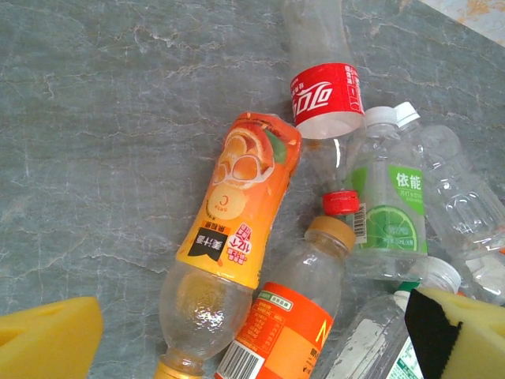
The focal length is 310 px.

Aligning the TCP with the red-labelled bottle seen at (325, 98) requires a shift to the right.
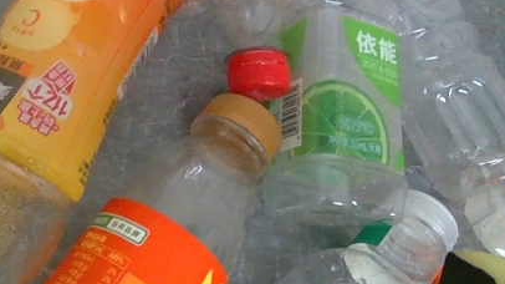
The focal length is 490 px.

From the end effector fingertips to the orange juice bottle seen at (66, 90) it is 0.093 meters.
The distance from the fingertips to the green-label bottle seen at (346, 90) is 0.155 meters.
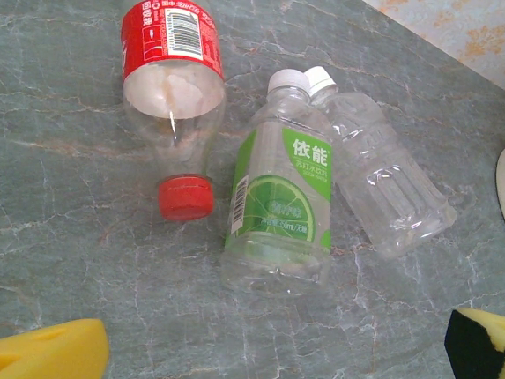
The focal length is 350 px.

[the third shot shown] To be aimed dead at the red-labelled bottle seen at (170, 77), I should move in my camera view up.
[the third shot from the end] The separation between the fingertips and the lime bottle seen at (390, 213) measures 0.197 meters.
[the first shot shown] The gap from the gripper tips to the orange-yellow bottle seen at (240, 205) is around 0.121 meters.
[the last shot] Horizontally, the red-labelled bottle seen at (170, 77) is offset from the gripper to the left.
